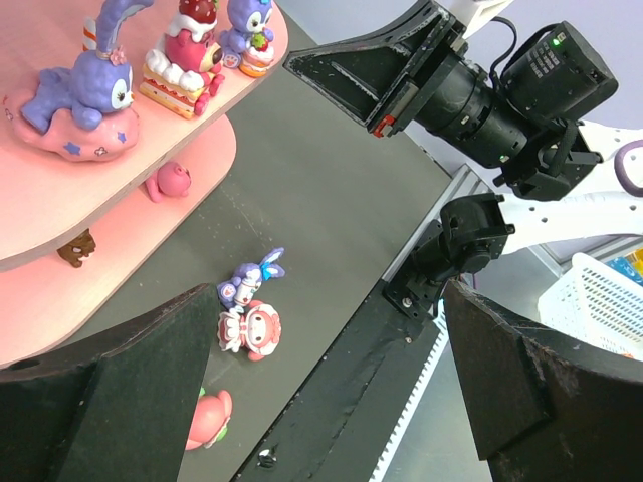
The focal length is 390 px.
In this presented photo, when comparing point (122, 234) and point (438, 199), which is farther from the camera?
point (438, 199)

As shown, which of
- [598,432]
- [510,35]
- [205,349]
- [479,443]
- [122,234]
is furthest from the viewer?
[510,35]

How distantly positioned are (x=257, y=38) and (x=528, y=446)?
310 millimetres

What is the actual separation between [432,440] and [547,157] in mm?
343

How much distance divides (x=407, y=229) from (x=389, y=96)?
34.2 centimetres

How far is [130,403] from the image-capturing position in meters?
0.087

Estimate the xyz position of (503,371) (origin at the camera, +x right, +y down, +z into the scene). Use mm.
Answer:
(44, 32, 96)

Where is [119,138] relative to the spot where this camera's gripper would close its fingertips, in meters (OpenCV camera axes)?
(-0.113, -0.075, 0.061)

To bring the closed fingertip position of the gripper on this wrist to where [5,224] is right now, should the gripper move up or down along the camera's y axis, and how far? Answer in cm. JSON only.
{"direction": "up", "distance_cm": 2.7}

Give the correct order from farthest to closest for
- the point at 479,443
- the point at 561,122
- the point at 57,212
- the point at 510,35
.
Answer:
1. the point at 510,35
2. the point at 561,122
3. the point at 57,212
4. the point at 479,443

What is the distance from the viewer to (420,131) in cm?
76.7

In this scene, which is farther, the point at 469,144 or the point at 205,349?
the point at 469,144

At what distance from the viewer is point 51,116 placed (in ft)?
0.649

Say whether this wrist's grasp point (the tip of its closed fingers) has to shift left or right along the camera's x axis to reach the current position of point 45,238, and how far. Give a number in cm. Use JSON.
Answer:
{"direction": "left", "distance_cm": 13.9}

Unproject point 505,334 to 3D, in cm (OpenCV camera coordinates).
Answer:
(4.4, 2.3, 9.5)

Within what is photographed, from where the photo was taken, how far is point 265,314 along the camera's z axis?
0.401 metres

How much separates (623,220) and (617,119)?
262 millimetres

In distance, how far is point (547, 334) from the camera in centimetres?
9.2

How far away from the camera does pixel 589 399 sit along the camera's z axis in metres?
0.064

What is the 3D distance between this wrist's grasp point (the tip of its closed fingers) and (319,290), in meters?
0.345

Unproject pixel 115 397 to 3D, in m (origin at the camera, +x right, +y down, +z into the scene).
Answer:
(-0.044, 0.032, 0.081)

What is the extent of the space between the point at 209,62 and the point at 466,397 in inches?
9.20

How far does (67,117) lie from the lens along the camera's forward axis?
7.63 inches

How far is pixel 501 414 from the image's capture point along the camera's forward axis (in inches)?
3.85

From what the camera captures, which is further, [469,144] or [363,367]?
[363,367]

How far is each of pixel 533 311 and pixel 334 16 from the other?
657 mm

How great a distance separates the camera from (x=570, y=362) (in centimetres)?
7.3
